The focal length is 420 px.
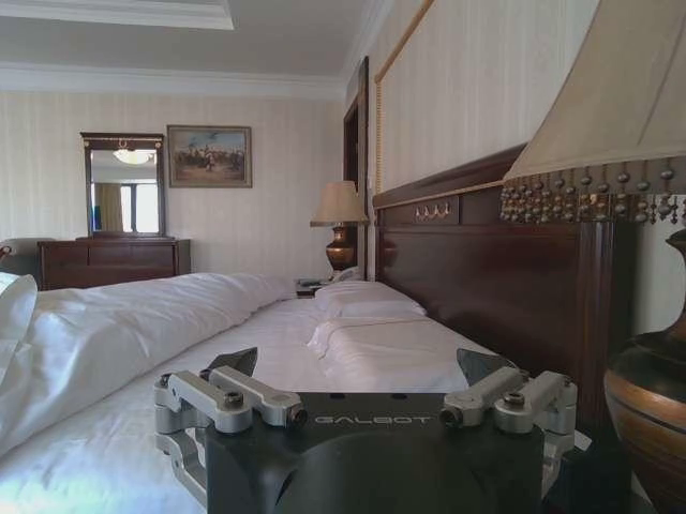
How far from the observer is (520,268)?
41.03 inches

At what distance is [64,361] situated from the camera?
3.053 ft

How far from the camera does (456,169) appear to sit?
1.409m

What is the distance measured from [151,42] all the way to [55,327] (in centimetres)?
310.9

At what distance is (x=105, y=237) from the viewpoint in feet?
13.081

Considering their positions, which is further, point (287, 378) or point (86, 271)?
point (86, 271)

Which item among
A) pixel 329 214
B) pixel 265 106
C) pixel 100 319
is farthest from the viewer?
pixel 265 106

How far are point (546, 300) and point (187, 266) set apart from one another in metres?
3.600

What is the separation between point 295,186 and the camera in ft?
13.856

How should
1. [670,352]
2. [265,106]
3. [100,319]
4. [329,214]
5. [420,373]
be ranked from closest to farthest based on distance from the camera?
[670,352] → [420,373] → [100,319] → [329,214] → [265,106]

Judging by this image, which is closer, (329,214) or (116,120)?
(329,214)

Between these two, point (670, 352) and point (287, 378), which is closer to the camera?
point (670, 352)

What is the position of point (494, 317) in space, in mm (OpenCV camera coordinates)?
(440, 162, 1182)

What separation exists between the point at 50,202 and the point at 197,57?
1960mm

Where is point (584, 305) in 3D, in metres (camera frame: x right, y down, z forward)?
(0.464, 0.086, 0.786)

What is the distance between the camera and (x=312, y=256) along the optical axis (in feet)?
14.092

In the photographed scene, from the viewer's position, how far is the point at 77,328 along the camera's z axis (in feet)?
3.391

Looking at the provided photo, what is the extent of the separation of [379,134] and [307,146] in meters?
1.641

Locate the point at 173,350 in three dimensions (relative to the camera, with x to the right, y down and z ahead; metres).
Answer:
(-0.510, 0.280, 1.291)

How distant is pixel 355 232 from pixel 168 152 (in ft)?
6.803

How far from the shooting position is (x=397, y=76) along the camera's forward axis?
232.8 cm

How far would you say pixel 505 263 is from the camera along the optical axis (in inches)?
43.85

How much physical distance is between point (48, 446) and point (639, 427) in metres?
0.941
